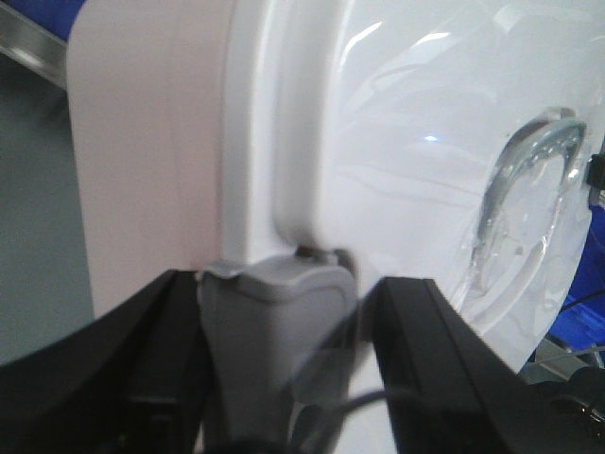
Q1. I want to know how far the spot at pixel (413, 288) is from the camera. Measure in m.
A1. Estimated at 0.106 m.

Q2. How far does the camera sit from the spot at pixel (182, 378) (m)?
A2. 0.079 m.

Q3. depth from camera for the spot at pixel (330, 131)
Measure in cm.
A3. Roughly 9.3 cm.

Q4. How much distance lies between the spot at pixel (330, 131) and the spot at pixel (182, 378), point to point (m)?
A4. I get 0.053 m.

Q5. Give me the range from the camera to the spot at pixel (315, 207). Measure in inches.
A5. I'd estimate 3.8 in.

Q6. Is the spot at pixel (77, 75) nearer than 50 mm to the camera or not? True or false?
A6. false

